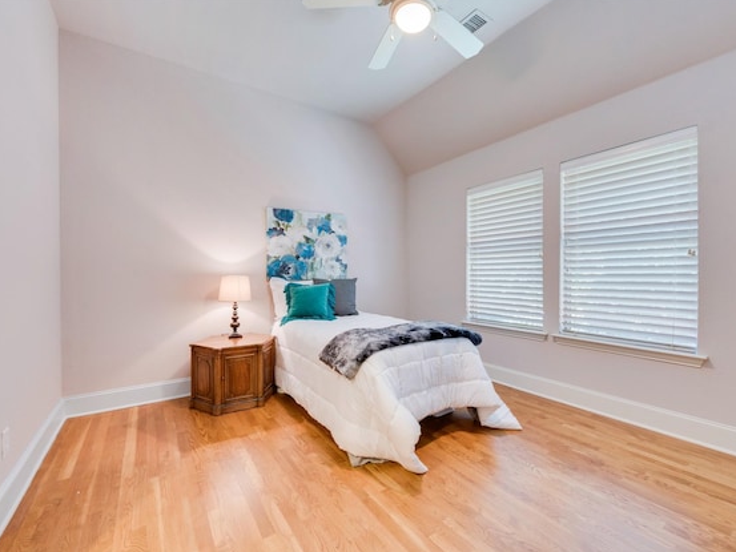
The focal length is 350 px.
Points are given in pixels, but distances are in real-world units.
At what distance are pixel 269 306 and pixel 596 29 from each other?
355 cm

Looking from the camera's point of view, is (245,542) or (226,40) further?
(226,40)

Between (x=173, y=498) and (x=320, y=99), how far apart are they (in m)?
3.63

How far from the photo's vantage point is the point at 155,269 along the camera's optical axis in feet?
10.5

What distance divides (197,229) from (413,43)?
8.18 feet

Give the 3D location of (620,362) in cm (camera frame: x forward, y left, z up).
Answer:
(254, -193, -66)

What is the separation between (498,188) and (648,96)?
139 cm

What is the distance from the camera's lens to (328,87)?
140 inches

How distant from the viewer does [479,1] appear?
2341 mm

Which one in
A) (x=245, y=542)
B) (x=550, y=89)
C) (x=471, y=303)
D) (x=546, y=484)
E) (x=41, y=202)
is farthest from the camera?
(x=471, y=303)

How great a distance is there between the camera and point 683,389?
7.29 feet

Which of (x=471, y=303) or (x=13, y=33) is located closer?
(x=13, y=33)

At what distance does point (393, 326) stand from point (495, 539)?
4.66 ft

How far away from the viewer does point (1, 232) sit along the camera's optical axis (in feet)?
5.69

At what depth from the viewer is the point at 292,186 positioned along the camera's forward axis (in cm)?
386

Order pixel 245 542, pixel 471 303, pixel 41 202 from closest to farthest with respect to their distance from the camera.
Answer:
pixel 245 542
pixel 41 202
pixel 471 303

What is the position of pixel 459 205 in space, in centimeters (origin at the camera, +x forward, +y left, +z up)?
(400, -107, 82)

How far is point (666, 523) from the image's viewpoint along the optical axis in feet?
4.87

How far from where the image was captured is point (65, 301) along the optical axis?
2860mm

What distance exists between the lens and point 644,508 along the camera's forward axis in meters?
1.58

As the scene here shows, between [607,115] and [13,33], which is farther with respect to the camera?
[607,115]

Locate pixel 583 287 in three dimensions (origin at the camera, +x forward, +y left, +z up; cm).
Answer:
(283, -181, -10)

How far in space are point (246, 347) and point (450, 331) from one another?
1.65 metres
